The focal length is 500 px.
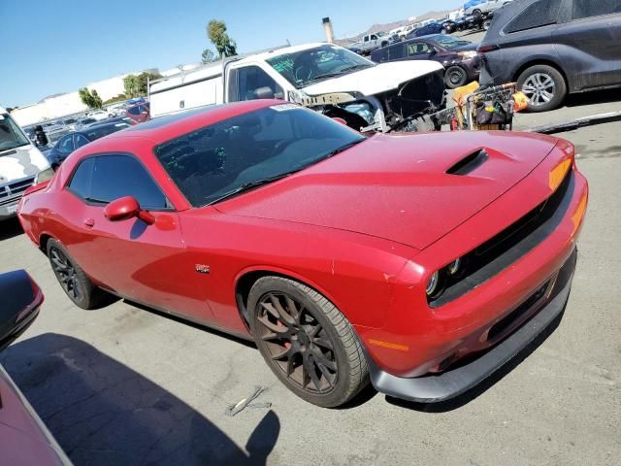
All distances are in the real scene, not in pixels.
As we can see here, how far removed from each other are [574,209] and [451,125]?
4270 mm

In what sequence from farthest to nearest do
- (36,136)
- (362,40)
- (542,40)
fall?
(362,40) → (36,136) → (542,40)

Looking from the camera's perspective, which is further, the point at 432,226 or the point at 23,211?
the point at 23,211

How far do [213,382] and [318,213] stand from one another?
4.61ft

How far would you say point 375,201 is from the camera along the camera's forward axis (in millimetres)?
2443

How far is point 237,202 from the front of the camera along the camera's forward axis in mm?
2861

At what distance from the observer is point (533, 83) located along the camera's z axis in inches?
315

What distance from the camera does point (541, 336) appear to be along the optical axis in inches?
111

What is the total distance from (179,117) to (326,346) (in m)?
2.30

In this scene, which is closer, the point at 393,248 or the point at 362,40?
the point at 393,248

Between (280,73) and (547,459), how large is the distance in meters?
6.68

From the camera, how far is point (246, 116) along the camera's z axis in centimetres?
373

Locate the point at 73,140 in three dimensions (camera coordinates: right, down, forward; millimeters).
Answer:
(-6024, -2353, 12664)

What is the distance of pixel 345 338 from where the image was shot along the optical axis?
2281 mm

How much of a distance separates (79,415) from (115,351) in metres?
0.72

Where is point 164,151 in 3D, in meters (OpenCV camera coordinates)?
(-0.97, -0.54, 3.30)

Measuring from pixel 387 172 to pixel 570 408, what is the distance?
4.76ft

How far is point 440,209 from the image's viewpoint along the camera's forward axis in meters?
2.24

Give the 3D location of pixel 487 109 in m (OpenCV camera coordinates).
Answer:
(2.09, -1.46, 5.89)

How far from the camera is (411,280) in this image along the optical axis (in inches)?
76.7

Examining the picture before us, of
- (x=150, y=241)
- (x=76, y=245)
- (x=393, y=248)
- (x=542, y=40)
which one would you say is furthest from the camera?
(x=542, y=40)

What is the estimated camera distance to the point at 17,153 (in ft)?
29.9

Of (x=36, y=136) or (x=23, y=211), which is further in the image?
(x=36, y=136)
